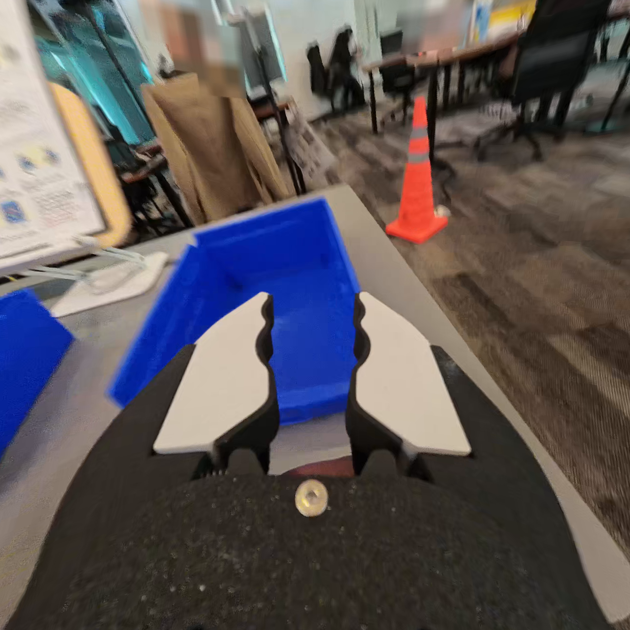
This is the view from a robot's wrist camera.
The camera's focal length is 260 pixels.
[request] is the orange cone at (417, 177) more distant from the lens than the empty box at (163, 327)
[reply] yes
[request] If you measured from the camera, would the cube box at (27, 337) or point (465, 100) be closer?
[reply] the cube box at (27, 337)
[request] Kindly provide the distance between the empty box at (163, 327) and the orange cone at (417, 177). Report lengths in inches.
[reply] 67.3 inches
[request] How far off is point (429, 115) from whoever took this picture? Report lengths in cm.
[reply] 231.7 centimeters
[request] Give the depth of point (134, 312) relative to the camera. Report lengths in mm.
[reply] 484 millimeters
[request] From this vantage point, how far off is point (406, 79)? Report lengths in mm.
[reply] 3645 millimeters
